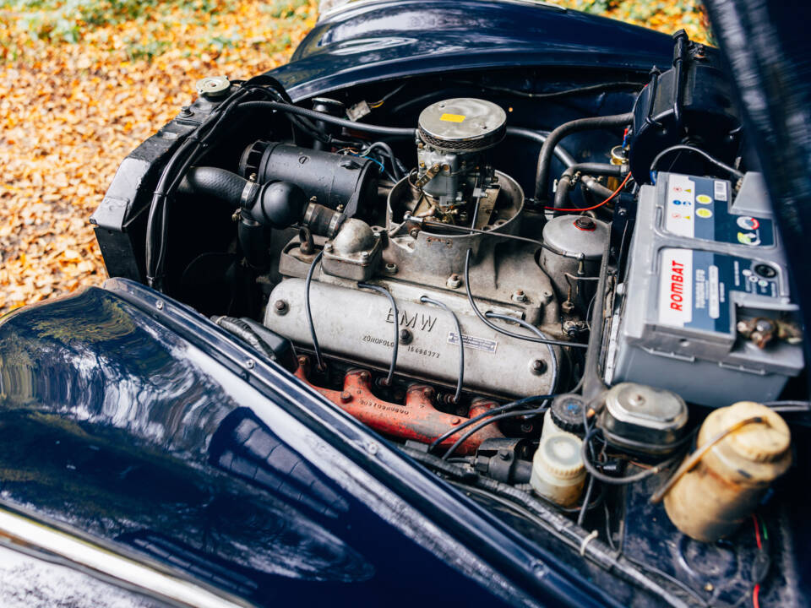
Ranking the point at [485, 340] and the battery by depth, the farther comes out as the point at [485, 340].
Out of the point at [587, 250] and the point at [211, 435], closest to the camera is the point at [211, 435].
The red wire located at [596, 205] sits 4.7 feet from the camera.
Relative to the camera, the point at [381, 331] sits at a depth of 4.2 feet.
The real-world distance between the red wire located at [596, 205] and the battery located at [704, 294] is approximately 1.5 feet.
